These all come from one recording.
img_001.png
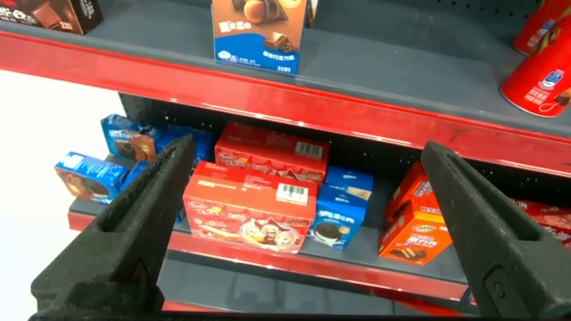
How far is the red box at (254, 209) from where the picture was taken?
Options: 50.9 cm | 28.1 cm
50.9 cm
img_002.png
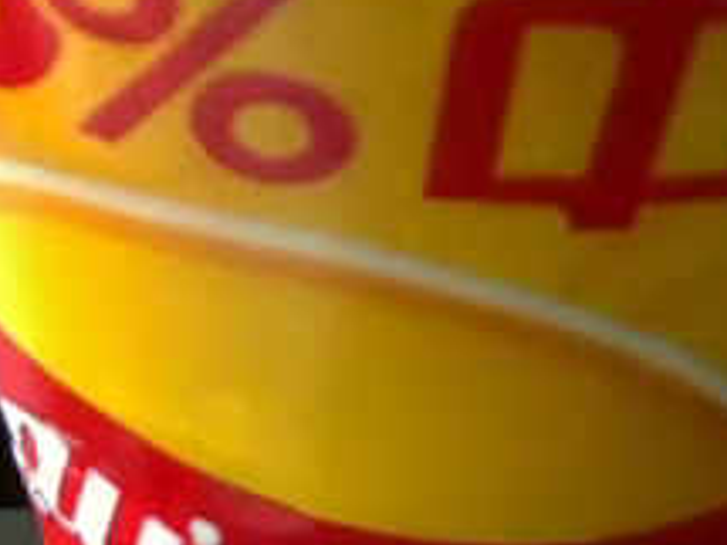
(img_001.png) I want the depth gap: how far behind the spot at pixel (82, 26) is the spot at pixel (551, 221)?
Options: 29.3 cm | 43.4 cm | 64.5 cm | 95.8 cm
29.3 cm
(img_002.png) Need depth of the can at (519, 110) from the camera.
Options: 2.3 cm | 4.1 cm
4.1 cm
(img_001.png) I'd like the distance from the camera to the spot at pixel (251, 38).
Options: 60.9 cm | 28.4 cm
28.4 cm
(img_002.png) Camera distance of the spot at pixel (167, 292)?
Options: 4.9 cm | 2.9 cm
4.9 cm
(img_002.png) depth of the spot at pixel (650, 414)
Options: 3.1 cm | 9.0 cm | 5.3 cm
5.3 cm
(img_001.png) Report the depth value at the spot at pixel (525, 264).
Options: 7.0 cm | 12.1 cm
7.0 cm
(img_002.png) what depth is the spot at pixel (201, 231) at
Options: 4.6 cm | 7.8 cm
4.6 cm
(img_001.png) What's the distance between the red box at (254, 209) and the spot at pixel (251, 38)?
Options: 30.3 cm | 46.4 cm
30.3 cm
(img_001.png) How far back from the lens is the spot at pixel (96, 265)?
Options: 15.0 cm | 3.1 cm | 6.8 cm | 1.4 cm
6.8 cm
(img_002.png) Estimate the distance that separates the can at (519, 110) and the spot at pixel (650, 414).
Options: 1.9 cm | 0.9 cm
1.9 cm
